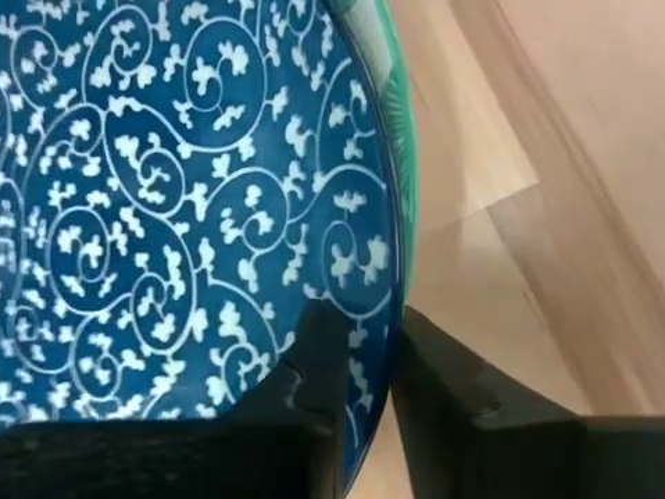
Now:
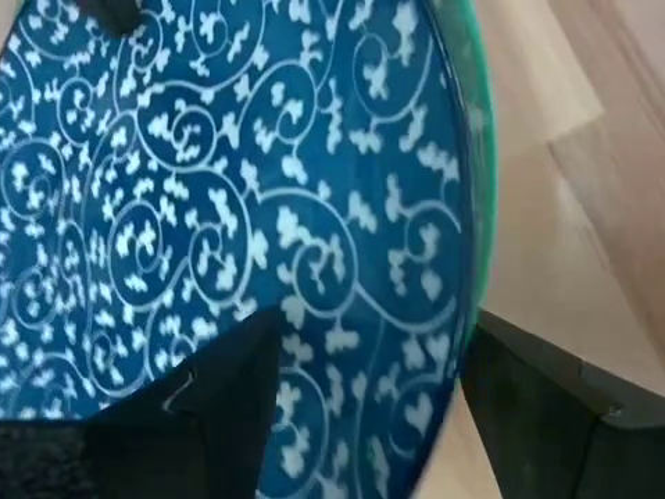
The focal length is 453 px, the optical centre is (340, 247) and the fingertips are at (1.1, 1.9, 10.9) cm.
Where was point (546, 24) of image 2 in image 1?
[483, 92]
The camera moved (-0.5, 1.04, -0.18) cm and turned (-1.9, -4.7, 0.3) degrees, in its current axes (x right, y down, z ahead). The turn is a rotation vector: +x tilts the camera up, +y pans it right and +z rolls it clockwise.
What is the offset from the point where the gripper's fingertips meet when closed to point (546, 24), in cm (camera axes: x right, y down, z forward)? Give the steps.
Match in image 1: (483, 92)
Lens distortion: small
Corrected for the turn = (483, 92) rotated by (1.9, 4.7, -0.3) degrees = (526, 69)
Parallax in y = 69 − 24 = 45 px
Pixels from centre = 69 − 247 = -178 px
Depth = (focal length × move down − pixels from centre × move ahead) ÷ parallax = (453 × 1.04 − (-178) × (-0.18)) ÷ 45 = (471.12 − 32.04) ÷ 45 = 439.08 ÷ 45 = 9.8 cm
Right of the camera = (x − centre x) × depth ÷ focal length = (546 − 340) × 9.8 ÷ 453 = 4.5 cm
Down from the camera = (y − centre y) × depth ÷ focal length = (24 − 247) × 9.8 ÷ 453 = -4.8 cm
From the fingertips = (right, down, depth) − fingertips = (4.5, -4.8, 9.8) − (1.1, 1.9, 10.9) = (3.4, -6.7, -1.1) cm
Is that point where the fingertips would close? no
